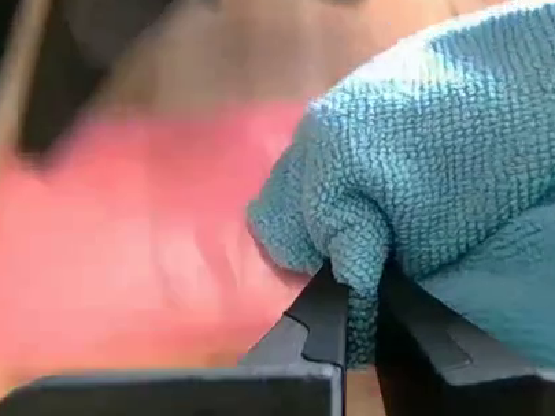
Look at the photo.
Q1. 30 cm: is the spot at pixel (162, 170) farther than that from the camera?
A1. no

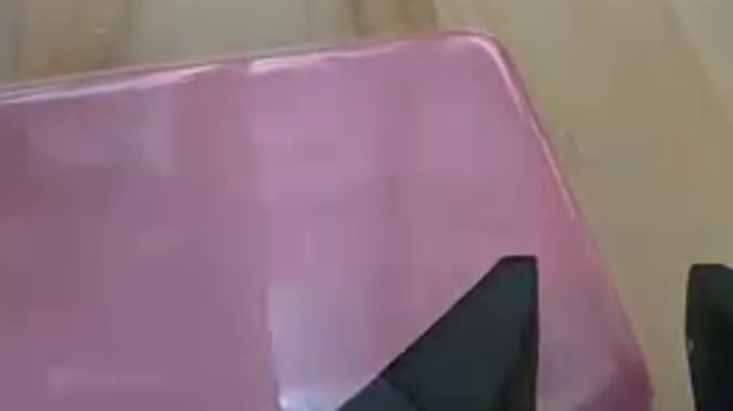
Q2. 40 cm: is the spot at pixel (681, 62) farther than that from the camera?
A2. no

